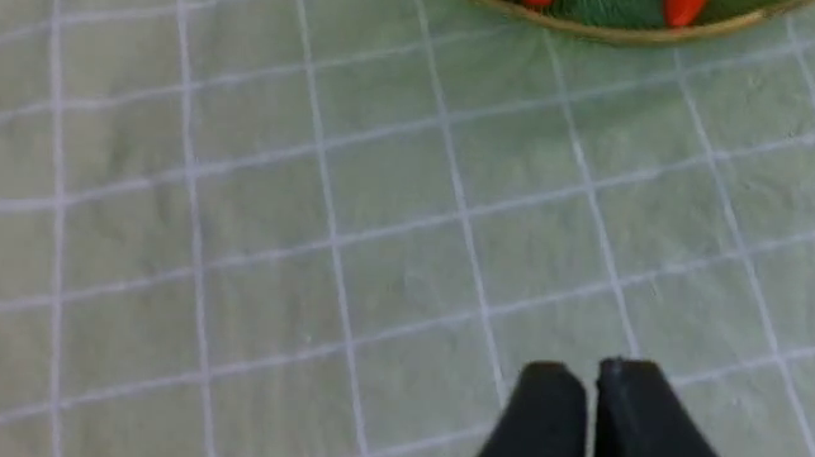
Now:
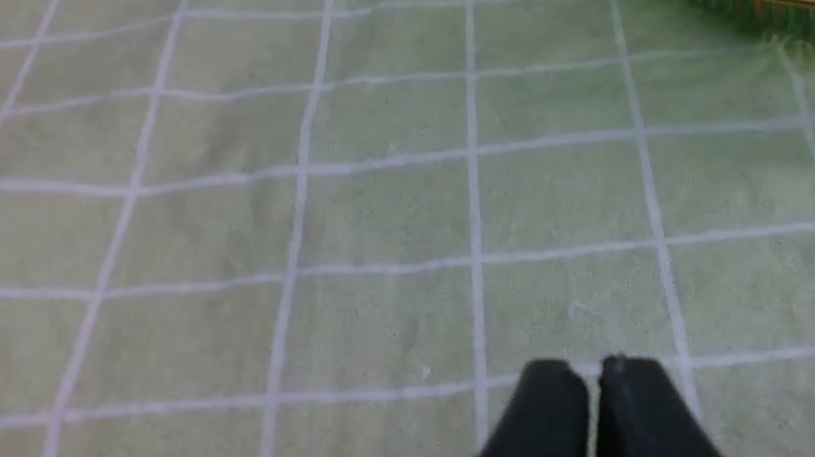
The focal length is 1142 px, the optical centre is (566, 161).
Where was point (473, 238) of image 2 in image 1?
[330, 223]
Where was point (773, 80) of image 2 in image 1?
[540, 60]
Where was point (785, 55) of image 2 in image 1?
[548, 34]
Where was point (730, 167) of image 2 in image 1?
[509, 145]
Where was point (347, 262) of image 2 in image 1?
[239, 253]
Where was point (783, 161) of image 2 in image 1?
[547, 137]
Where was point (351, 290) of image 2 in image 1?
[246, 276]
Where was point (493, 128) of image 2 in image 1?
[333, 120]
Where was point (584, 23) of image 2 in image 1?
[393, 9]
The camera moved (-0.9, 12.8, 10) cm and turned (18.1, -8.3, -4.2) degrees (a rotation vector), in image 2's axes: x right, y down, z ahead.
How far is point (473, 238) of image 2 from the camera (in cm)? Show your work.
Same point in image 1: (330, 223)
Lens distortion: small
Without the rotation = (330, 223) rotated by (-18.1, 8.3, 4.2) degrees = (472, 586)
Parallax in y = 586 - 238 = 348 px
Pixels from centre = 586 - 161 = 425 px
Depth = (focal length * move down - pixels from centre * move ahead) / parallax = (1142 * 12.8 - 425 * 10) / 348 = (14617.6 - 4250) / 348 = 10367.6 / 348 = 29.8 cm
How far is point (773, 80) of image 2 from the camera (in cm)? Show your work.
Same point in image 1: (540, 60)
Lens distortion: small
Without the rotation = (540, 60) rotated by (-18.1, 8.3, 4.2) degrees = (703, 431)
Parallax in y = 431 - 80 = 351 px
Pixels from centre = 431 - 161 = 270 px
Depth = (focal length * move down - pixels from centre * move ahead) / parallax = (1142 * 12.8 - 270 * 10) / 351 = (14617.6 - 2700) / 351 = 11917.6 / 351 = 34.0 cm
